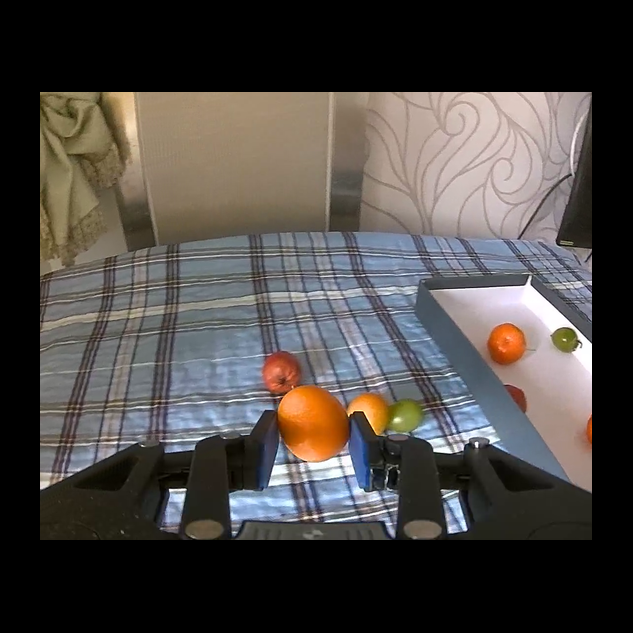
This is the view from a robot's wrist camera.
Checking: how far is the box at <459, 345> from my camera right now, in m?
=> Approximately 0.316 metres.
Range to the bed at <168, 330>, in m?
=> Approximately 0.366 metres.
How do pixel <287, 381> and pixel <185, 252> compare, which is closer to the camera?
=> Pixel <287, 381>.
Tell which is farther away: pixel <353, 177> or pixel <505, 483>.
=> Pixel <353, 177>.
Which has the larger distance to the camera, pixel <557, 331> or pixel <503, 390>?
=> Pixel <557, 331>.
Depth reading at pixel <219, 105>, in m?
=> Approximately 0.459 metres.
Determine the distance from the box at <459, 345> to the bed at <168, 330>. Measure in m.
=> Approximately 0.289 metres.
